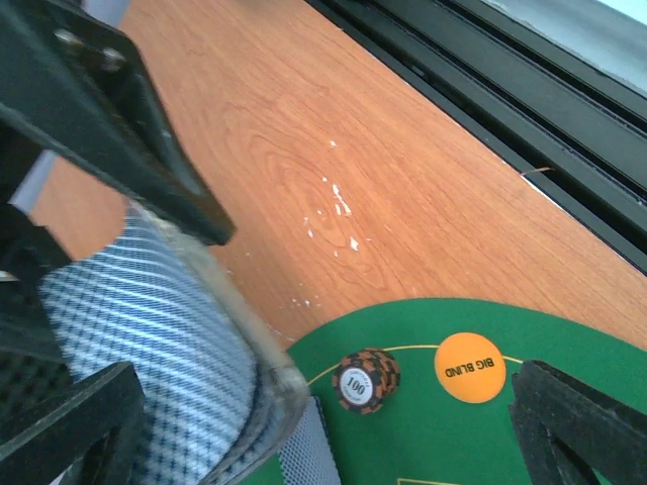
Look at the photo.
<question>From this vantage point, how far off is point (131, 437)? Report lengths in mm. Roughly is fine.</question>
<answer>89</answer>
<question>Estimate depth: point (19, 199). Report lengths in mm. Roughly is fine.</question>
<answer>736</answer>
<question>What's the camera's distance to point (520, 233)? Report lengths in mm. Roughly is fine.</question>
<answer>270</answer>
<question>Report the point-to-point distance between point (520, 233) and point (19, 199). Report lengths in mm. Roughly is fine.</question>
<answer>847</answer>
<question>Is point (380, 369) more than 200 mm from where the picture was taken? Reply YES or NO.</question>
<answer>YES</answer>
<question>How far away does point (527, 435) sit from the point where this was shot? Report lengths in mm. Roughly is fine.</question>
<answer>87</answer>
